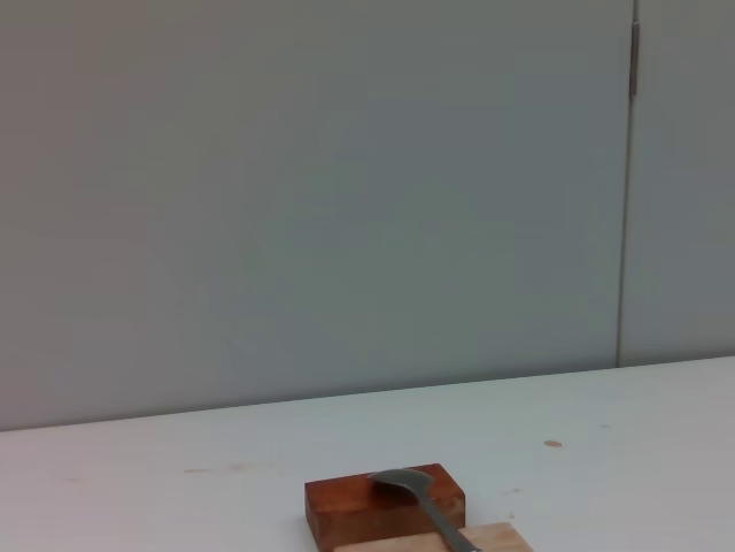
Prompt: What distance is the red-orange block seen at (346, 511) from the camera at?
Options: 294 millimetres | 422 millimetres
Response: 294 millimetres

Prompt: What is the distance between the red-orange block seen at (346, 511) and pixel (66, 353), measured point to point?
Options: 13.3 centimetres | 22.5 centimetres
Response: 22.5 centimetres

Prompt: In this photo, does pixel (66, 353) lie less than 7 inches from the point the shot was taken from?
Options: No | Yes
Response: No

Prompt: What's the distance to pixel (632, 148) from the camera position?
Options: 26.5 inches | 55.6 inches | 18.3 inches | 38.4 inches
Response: 18.3 inches

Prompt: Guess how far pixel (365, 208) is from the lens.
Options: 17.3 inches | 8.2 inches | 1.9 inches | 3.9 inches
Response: 17.3 inches

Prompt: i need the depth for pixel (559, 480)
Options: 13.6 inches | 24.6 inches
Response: 13.6 inches

